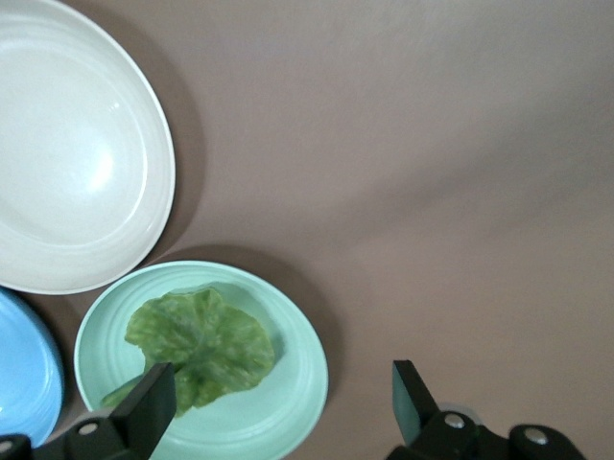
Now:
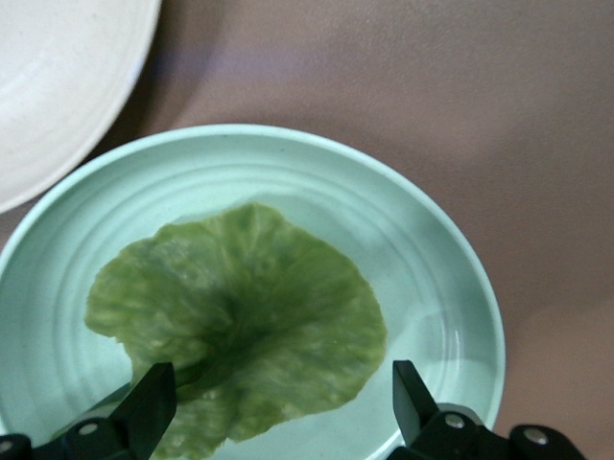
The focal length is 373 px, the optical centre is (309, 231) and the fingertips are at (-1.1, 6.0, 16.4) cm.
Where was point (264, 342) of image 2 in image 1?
[213, 354]
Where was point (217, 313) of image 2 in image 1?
[190, 338]
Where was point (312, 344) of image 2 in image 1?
[237, 357]
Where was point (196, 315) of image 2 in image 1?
[179, 338]
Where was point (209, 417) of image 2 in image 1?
[183, 392]
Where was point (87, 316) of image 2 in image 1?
[125, 336]
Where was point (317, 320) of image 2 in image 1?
[237, 344]
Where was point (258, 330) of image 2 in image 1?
[210, 347]
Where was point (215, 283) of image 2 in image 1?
[190, 323]
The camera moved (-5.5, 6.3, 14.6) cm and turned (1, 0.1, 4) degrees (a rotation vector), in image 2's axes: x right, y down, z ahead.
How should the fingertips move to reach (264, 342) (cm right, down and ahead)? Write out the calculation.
In image 1: (213, 354)
Lens distortion: too large to triangulate
Depth by eye ≈ 15.1 cm
Right of the camera = (x - centre x) * depth / focal length = (264 - 309) * 15.1 / 373 = -1.8 cm
Down from the camera = (y - centre y) * depth / focal length = (342 - 231) * 15.1 / 373 = 4.5 cm
Offset = (right, down, depth) - fingertips = (-1.8, 4.5, 15.1) - (-1.1, 6.0, 16.4) = (-0.7, -1.5, -1.3) cm
Would the fingertips close on that exact spot? maybe
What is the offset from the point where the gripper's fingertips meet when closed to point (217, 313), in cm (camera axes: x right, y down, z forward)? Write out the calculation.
In image 1: (190, 338)
Lens distortion: small
Without the rotation = (190, 338) rotated by (-1, -0.1, -4) degrees = (197, 353)
Parallax in y = 353 - 313 = 40 px
Pixels from centre = 353 - 231 = 122 px
Depth = (focal length * move down - pixels from centre * move ahead) / parallax = (373 * 6.3 - 122 * 14.6) / 40 = (2349.9 - 1781.2) / 40 = 568.7 / 40 = 14.2 cm
Right of the camera = (x - centre x) * depth / focal length = (217 - 309) * 14.2 / 373 = -3.5 cm
Down from the camera = (y - centre y) * depth / focal length = (313 - 231) * 14.2 / 373 = 3.1 cm
Offset = (right, down, depth) - fingertips = (-3.5, 3.1, 14.2) - (-1.1, 6.0, 16.4) = (-2.4, -2.9, -2.2) cm
Would the fingertips close on that exact spot? no
